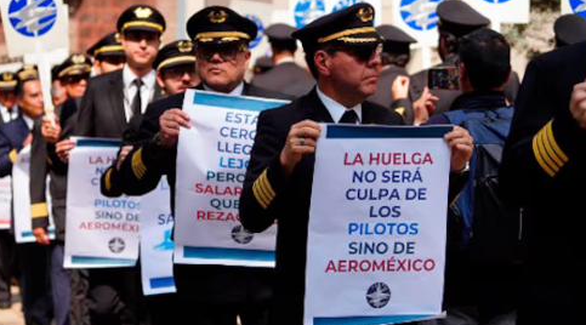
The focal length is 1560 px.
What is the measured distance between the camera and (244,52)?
705 cm

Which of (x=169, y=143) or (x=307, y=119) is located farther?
(x=169, y=143)

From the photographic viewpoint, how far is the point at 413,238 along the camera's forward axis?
529 centimetres

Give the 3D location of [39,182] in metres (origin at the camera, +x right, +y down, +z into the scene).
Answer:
(-1.84, 0.15, 11.28)

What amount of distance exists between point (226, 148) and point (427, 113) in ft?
3.55

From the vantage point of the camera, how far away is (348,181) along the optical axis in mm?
5195

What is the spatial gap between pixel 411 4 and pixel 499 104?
669 cm

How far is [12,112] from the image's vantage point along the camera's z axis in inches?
598

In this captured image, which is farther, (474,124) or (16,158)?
(16,158)

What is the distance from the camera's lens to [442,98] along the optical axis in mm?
7623

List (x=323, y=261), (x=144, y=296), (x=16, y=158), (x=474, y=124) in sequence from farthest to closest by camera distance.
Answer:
1. (x=16, y=158)
2. (x=144, y=296)
3. (x=474, y=124)
4. (x=323, y=261)

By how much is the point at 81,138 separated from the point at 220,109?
232 cm

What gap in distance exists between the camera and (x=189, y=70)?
314 inches

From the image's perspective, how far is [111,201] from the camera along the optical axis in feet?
29.1

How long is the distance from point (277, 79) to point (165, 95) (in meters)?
3.55

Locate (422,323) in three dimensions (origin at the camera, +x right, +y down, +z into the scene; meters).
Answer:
(0.57, 0.70, 6.81)

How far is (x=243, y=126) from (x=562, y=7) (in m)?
4.70

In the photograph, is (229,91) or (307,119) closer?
(307,119)

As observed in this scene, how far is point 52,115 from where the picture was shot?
975 centimetres

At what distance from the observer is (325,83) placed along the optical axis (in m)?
5.46

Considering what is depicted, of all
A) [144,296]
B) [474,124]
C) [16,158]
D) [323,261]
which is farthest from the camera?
[16,158]

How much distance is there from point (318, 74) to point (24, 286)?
7.19 metres

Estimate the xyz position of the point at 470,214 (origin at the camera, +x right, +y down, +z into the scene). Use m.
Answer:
(0.71, 0.21, 6.23)
